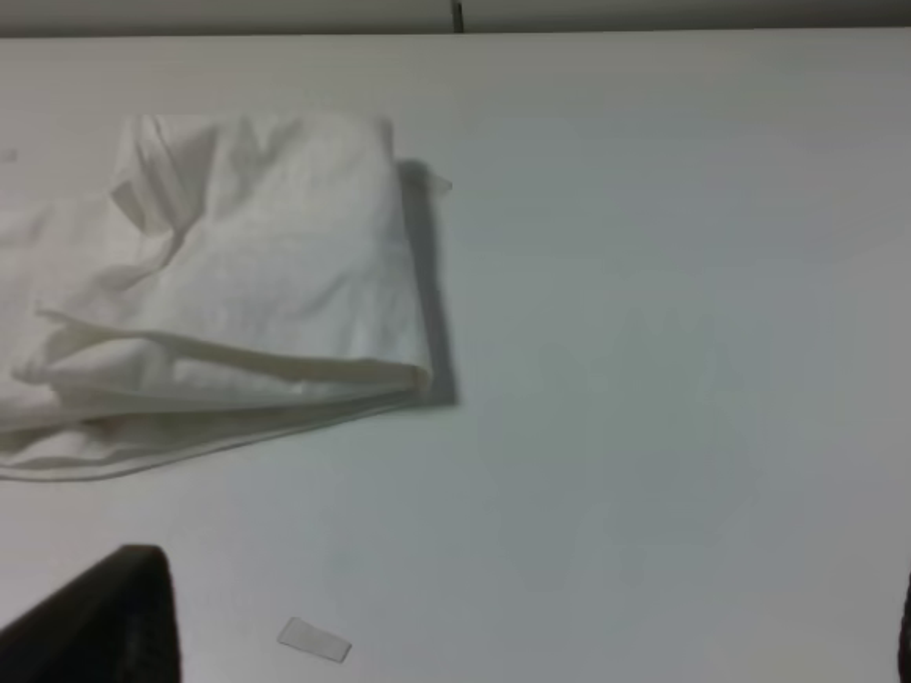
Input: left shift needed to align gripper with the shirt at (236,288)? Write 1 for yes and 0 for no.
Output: 1
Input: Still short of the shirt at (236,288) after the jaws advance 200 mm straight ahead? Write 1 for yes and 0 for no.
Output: 1
